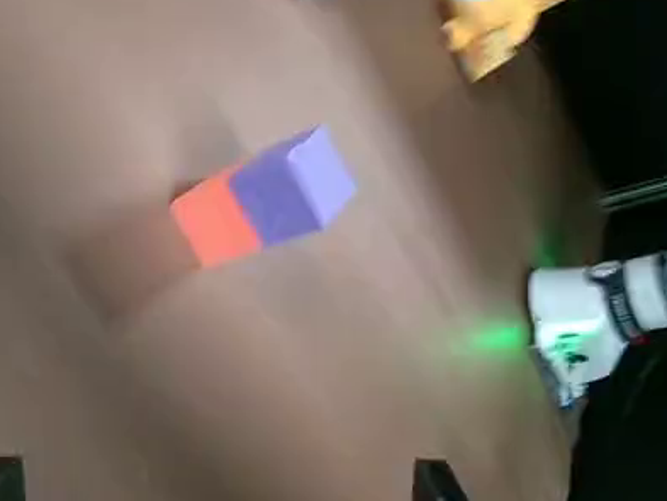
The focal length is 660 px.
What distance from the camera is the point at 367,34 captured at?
874 millimetres

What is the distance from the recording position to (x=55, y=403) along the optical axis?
1.303 ft

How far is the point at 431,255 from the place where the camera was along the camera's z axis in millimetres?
869

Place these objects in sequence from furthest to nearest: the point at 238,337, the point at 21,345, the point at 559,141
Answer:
the point at 559,141 > the point at 238,337 > the point at 21,345

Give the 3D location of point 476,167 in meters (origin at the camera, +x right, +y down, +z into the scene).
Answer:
(0.221, -0.131, 1.068)

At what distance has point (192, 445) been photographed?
0.481 meters

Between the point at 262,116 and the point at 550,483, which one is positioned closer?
the point at 262,116

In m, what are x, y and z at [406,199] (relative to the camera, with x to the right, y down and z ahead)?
(0.090, -0.064, 0.850)

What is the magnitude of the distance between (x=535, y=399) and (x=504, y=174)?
0.381m

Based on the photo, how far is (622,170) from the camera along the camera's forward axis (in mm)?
1646

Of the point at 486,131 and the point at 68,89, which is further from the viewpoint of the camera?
the point at 486,131

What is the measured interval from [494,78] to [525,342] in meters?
0.496

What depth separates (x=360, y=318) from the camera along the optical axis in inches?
27.70

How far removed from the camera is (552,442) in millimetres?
1046

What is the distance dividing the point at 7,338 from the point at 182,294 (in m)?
0.151

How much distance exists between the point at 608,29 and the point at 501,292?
777mm

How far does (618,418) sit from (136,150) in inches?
36.32

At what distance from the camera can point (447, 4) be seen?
1.100 meters

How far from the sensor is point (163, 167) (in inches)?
20.59

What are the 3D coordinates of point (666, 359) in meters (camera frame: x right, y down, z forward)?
(0.543, 0.179, 1.143)

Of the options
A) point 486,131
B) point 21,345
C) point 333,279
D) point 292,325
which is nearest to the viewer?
point 21,345

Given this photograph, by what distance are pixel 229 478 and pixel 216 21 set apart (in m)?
0.415

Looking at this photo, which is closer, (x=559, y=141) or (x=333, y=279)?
(x=333, y=279)
